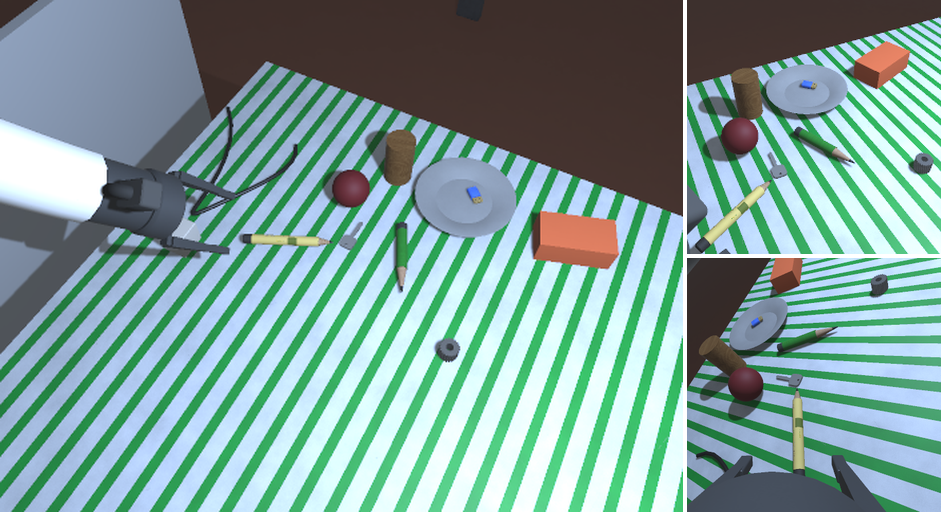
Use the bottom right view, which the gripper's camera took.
How far away from the viewer does the marker at pixel x=798, y=436 sit?
Answer: Roughly 26.6 centimeters.
How far away from the viewer does the plug at pixel x=756, y=321 sit?
Answer: Roughly 45.8 centimeters.
How far away from the viewer does the cylinder at pixel x=721, y=355 sit?
Answer: Roughly 36.1 centimeters.
How far away from the viewer does the plate at pixel x=758, y=333 sit?
Answer: Roughly 44.7 centimeters.
How far away from the viewer does the ball at pixel x=745, y=384 sit?
Answer: Roughly 31.3 centimeters.
How far away from the viewer does the gear at pixel x=879, y=284 sit?
Answer: Roughly 33.5 centimeters.
How far do the arm's fingertips sit from the key at pixel x=792, y=380?
Answer: Roughly 18.3 centimeters.
What planar nudge makes the fingers point straight at the plate at pixel x=758, y=333?
Answer: 9.0 centimeters left; 16.1 centimeters up.
